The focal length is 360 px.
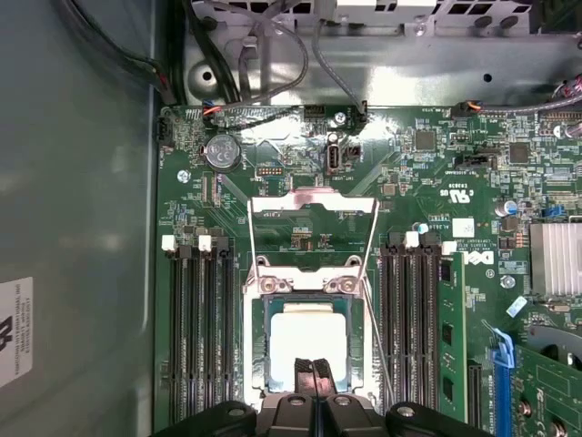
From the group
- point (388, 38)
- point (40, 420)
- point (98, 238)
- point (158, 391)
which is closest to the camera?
point (40, 420)

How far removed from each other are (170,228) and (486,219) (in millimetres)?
191

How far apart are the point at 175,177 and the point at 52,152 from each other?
0.308 ft

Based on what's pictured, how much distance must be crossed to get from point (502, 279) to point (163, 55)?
0.251 m

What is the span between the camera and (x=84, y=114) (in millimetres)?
145

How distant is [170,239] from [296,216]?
0.074m

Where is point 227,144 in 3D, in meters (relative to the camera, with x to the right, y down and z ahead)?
(-0.038, -0.046, 0.213)

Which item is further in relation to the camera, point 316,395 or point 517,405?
point 517,405

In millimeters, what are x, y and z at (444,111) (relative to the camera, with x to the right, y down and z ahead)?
(94, -69, 221)

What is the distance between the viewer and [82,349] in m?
0.144

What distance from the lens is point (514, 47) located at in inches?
9.32

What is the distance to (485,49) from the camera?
0.776 ft

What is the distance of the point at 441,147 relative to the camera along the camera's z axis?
21.9 centimetres

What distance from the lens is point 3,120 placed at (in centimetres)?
10.3

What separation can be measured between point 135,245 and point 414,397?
181 mm

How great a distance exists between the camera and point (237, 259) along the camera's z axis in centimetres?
21.5

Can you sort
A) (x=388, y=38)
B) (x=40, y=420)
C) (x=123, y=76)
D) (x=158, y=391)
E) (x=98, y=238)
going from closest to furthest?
1. (x=40, y=420)
2. (x=98, y=238)
3. (x=123, y=76)
4. (x=158, y=391)
5. (x=388, y=38)

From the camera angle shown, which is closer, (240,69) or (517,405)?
(517,405)

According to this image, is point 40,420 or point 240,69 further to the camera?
point 240,69

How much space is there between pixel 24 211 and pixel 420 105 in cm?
22.1

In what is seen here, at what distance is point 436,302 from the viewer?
20.8cm

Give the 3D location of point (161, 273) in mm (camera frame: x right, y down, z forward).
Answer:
(-77, 30, 214)

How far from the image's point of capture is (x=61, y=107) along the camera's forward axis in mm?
129
